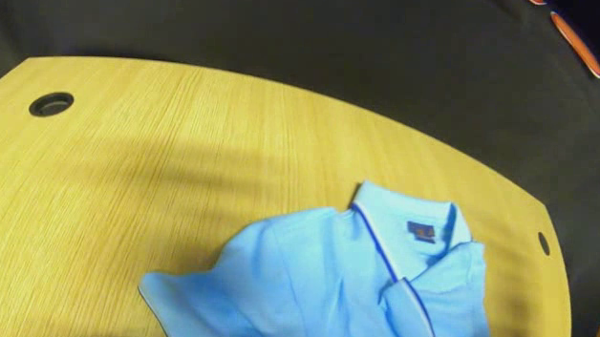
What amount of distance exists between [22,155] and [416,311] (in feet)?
1.322

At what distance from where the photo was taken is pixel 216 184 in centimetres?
26.2

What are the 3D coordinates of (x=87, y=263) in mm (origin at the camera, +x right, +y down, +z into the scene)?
(-153, 75, 172)

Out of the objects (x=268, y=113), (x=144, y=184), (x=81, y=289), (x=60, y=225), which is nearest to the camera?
(x=81, y=289)

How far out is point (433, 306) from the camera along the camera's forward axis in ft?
0.746

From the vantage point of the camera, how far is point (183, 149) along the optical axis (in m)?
0.282

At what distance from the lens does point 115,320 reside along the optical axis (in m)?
0.149

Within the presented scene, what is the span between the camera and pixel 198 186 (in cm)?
25.4

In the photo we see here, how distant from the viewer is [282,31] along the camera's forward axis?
333 millimetres

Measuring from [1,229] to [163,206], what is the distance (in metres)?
0.150

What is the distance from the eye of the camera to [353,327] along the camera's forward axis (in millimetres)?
194

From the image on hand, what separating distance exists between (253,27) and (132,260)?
0.314 metres

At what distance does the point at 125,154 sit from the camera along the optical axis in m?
0.257

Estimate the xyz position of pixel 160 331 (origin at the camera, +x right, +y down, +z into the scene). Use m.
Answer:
(-0.086, 0.120, 0.156)

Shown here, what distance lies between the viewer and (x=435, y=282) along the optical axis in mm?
246

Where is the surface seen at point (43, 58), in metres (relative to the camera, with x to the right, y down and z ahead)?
(-0.365, -0.234, 0.333)

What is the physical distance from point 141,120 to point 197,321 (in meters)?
0.244

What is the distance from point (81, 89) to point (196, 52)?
0.516ft

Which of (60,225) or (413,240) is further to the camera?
(413,240)

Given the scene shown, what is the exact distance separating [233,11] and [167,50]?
113mm

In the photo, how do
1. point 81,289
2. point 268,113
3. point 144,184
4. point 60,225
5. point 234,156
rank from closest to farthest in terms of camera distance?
point 81,289 → point 60,225 → point 144,184 → point 234,156 → point 268,113

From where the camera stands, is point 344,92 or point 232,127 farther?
point 344,92

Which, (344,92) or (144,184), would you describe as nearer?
(144,184)
